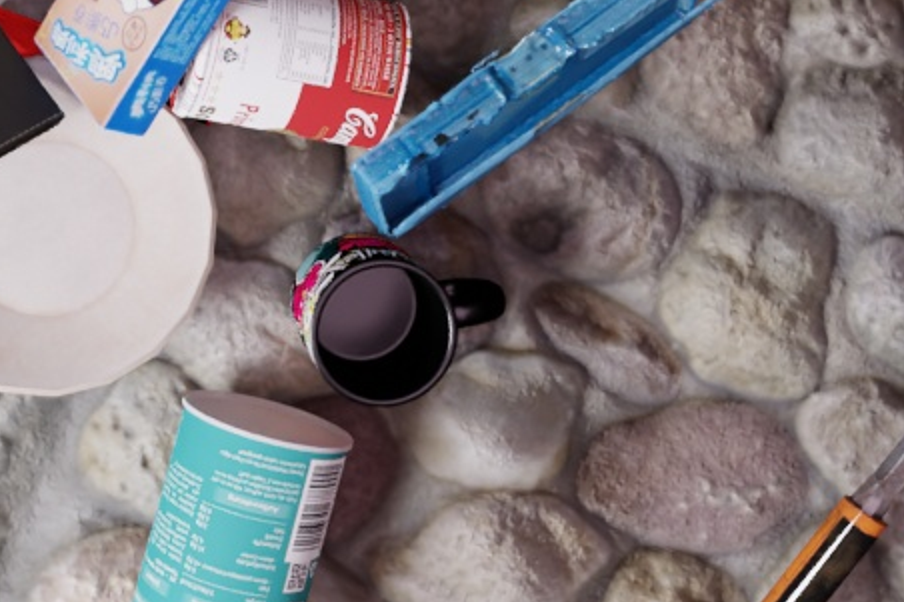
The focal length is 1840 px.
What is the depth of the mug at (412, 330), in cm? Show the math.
Edge pixels: (291, 308), (506, 308)
True size ≈ 12.2 cm
Size in the image = 506 - 291 = 215 px
Distance = focal length * true size / size in the image = 1840 * 12.2 / 215 = 104.4 cm
